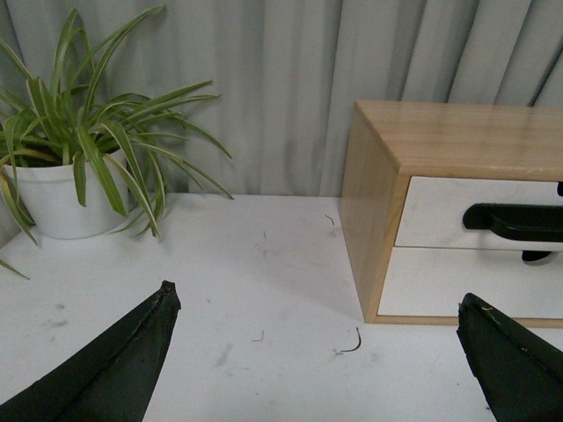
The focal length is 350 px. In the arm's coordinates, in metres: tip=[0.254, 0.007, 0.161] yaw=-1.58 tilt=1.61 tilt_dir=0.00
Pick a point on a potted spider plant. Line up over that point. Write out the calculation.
Potted spider plant: at (100, 164)
Where the gripper would land: below the picture
Error right in the picture: about -0.241 m
Error up in the picture: about 0.352 m
Picture right, in the arm's axes = (cos(yaw), sin(yaw)) = (cos(-1.58), sin(-1.58)) = (-0.009, -1.000)
Picture up, in the arm's axes = (-sin(yaw), cos(yaw)) = (1.000, -0.009)
Move = error right * picture right + error up * picture up = -0.241 * (-0.009, -1.000) + 0.352 * (1.000, -0.009) = (0.354, 0.238) m
Target = tip + move = (0.254, 0.007) + (0.354, 0.238) = (0.608, 0.245) m
Distance to move = sqrt(0.354^2 + 0.238^2) = 0.427 m
Lined up already (within 0.02 m)? 0.427 >= 0.02, so no
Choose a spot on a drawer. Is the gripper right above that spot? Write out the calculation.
Drawer: at (436, 202)
Where the gripper would land: below the picture
Error right in the picture: about 0.142 m
Error up in the picture: about 0.222 m
Picture right, in the arm's axes = (cos(yaw), sin(yaw)) = (cos(-1.58), sin(-1.58)) = (-0.009, -1.000)
Picture up, in the arm's axes = (-sin(yaw), cos(yaw)) = (1.000, -0.009)
Move = error right * picture right + error up * picture up = 0.142 * (-0.009, -1.000) + 0.222 * (1.000, -0.009) = (0.221, -0.144) m
Target = tip + move = (0.254, 0.007) + (0.221, -0.144) = (0.475, -0.137) m
Distance to move = sqrt(0.221^2 + (-0.144)^2) = 0.264 m
Lined up (within 0.02 m)? 0.264 >= 0.02, so no
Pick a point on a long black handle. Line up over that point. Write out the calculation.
Long black handle: at (515, 221)
Where the gripper would land: below the picture
Error right in the picture: about 0.210 m
Error up in the picture: about 0.203 m
Picture right, in the arm's axes = (cos(yaw), sin(yaw)) = (cos(-1.58), sin(-1.58)) = (-0.009, -1.000)
Picture up, in the arm's axes = (-sin(yaw), cos(yaw)) = (1.000, -0.009)
Move = error right * picture right + error up * picture up = 0.210 * (-0.009, -1.000) + 0.203 * (1.000, -0.009) = (0.201, -0.212) m
Target = tip + move = (0.254, 0.007) + (0.201, -0.212) = (0.455, -0.205) m
Distance to move = sqrt(0.201^2 + (-0.212)^2) = 0.292 m
Lined up already (within 0.02 m)? 0.292 >= 0.02, so no
